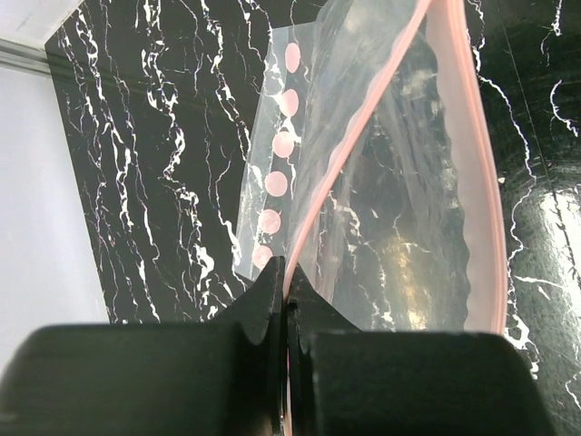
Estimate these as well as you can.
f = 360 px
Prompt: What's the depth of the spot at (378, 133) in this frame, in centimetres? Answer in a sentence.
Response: From the lens, the spot at (378, 133) is about 31 centimetres away.

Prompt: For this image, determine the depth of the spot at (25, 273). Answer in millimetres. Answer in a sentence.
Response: The estimated depth of the spot at (25, 273) from the camera is 518 millimetres.

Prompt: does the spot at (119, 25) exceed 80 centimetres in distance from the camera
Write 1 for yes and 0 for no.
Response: 0

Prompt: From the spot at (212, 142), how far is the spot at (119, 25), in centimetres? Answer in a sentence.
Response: The spot at (212, 142) and the spot at (119, 25) sit about 24 centimetres from each other.

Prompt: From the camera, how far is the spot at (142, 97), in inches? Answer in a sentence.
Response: Seen from the camera, the spot at (142, 97) lies at a depth of 18 inches.

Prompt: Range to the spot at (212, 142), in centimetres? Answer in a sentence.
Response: The spot at (212, 142) appears at a camera distance of 41 centimetres.

